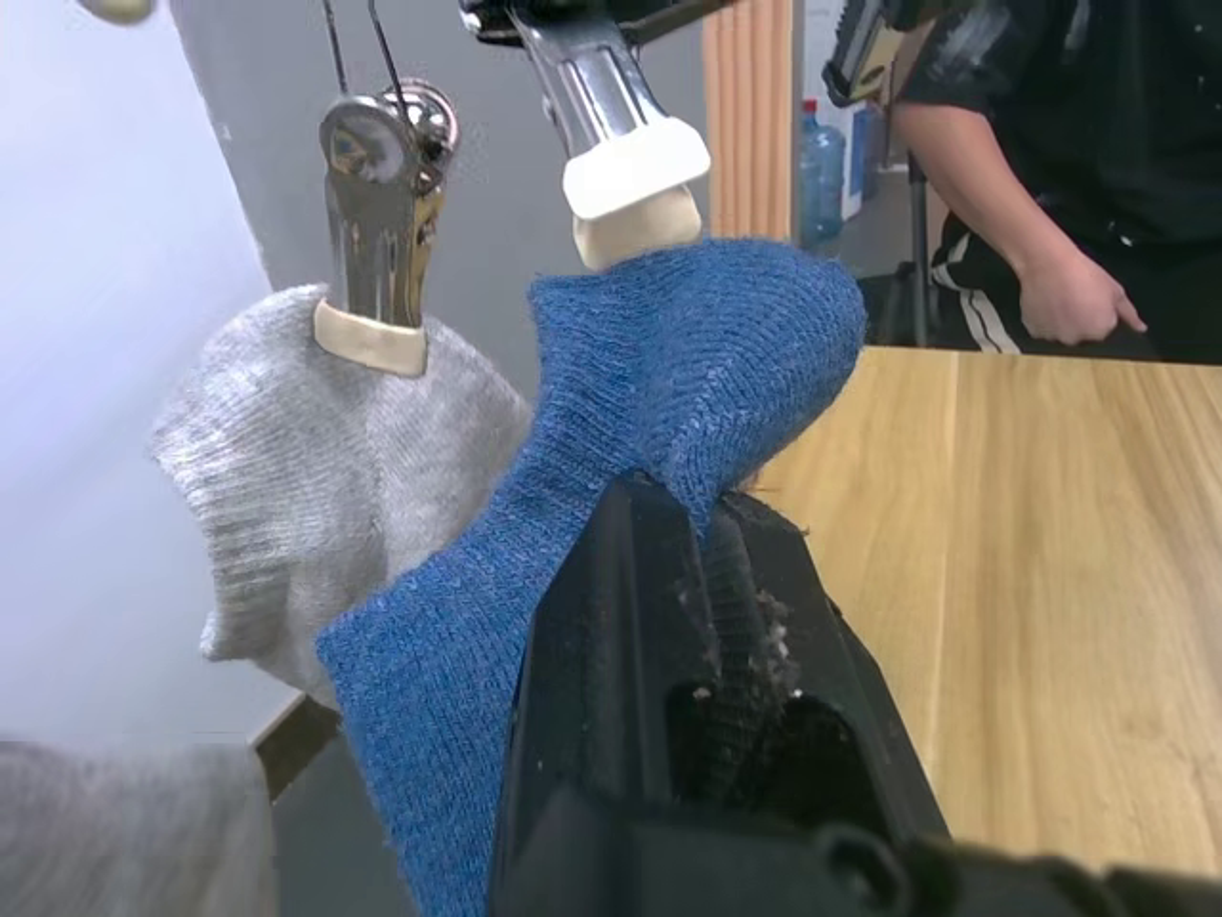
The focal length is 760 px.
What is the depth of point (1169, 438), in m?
0.372
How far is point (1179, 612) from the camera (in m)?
0.294
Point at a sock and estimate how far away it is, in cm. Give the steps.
Pixel: (690, 358)
Edges: (372, 797), (752, 242)
Size in pixels = sqrt((752 - 372)**2 + (797 - 242)**2) = 673 px
True size ~ 9.4 cm
Depth = focal length * true size / size in pixels = 760 * 9.4 / 673 = 10.6 cm
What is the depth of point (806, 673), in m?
0.064
